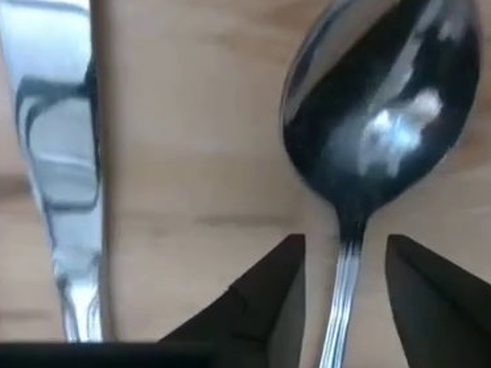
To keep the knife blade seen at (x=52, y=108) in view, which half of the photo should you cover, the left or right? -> right
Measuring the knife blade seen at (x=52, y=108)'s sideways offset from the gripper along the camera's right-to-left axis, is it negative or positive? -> positive
